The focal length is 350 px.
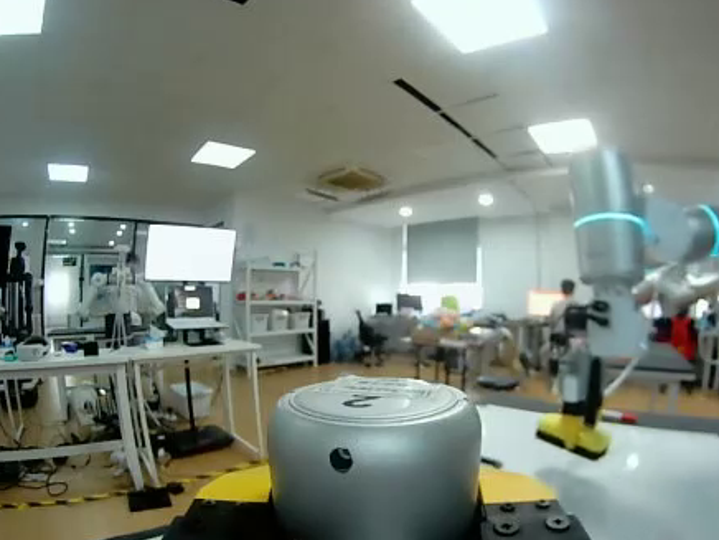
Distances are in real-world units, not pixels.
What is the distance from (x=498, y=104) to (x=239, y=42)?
2.05 metres

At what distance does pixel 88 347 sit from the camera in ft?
4.36

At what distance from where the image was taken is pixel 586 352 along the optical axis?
0.35 m

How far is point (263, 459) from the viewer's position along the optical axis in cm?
192.2

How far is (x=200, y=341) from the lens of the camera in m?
1.99

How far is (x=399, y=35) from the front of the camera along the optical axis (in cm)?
186.5

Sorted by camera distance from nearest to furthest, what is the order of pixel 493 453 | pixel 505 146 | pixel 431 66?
pixel 493 453, pixel 431 66, pixel 505 146

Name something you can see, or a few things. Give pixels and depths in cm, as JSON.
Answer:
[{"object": "probe", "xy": [376, 471], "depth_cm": 6.0}]

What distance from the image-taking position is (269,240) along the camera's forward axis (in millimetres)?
5244

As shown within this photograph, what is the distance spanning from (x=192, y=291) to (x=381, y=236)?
4698 millimetres

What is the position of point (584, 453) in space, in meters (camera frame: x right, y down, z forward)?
(0.285, 0.223, 0.329)

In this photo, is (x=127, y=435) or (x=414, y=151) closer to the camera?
(x=127, y=435)

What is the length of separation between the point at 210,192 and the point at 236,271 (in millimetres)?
1299

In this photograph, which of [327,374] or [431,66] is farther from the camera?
[327,374]

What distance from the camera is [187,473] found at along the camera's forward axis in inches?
64.13

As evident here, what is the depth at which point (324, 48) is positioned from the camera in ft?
6.63

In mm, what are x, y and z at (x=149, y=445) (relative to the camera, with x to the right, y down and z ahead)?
(-1111, 848, 1398)

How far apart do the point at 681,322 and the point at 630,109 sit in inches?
96.03
